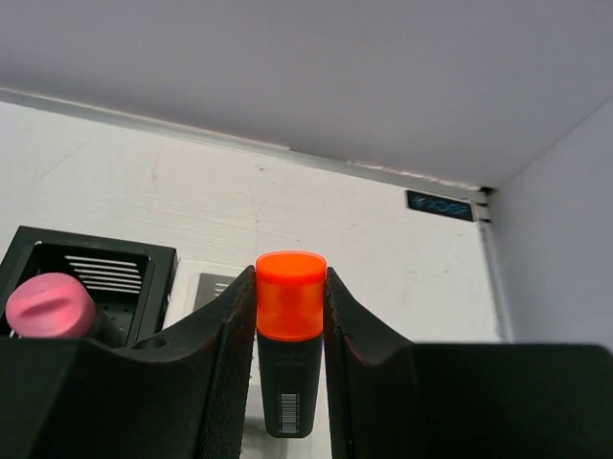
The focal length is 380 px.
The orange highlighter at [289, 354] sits 5.5 inches from the camera.
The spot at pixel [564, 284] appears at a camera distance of 17.9 inches.
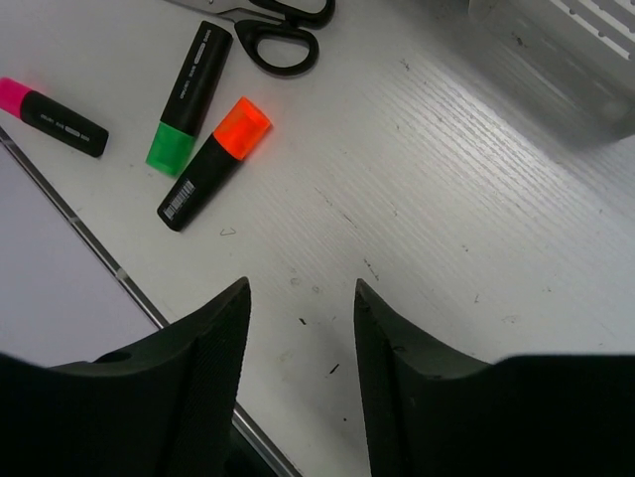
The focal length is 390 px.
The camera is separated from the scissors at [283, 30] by 9.6 inches.
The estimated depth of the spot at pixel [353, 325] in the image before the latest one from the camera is 3.5 inches.
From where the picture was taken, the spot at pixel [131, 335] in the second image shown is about 12.2 inches away.
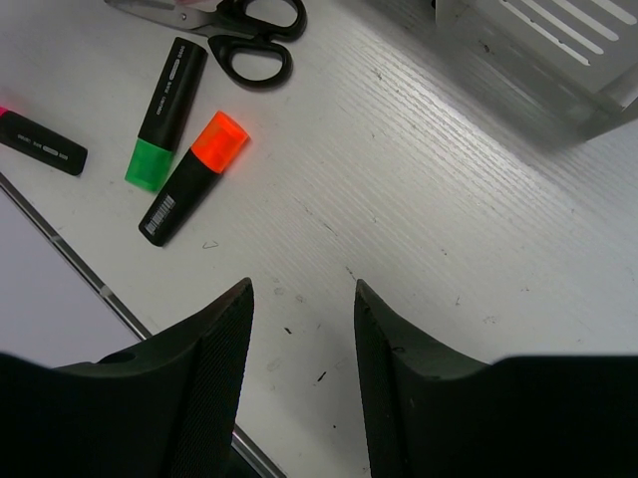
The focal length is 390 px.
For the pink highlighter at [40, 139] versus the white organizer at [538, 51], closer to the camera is the white organizer.
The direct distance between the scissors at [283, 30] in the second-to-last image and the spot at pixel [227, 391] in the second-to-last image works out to 8.7 inches.
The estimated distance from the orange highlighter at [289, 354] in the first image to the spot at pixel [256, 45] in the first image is 14.6 inches.
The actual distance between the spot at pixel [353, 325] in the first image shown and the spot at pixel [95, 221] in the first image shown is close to 15.9 inches.
